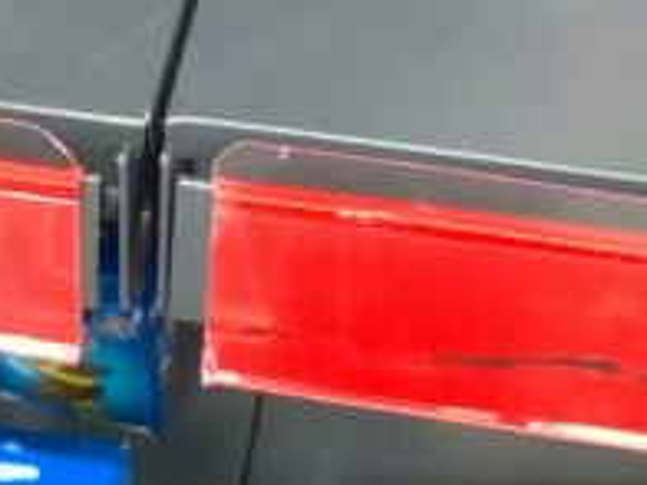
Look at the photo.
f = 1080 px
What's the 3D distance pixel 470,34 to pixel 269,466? About 42.7cm
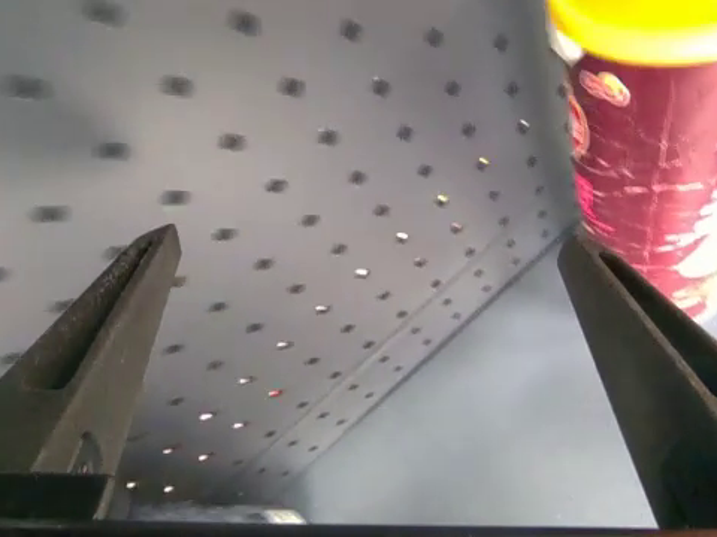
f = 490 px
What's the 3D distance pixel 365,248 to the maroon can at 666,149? About 11.5cm
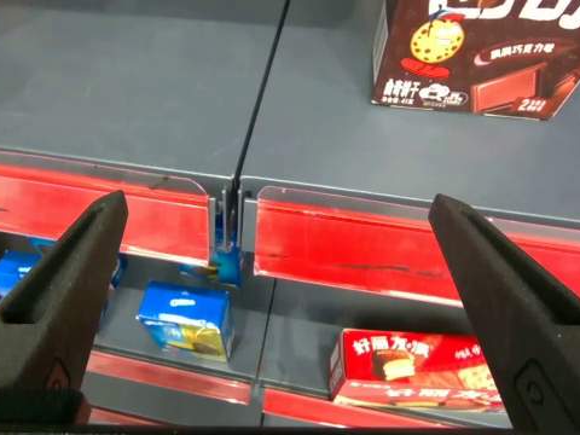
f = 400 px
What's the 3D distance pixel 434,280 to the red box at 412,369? About 28.8cm
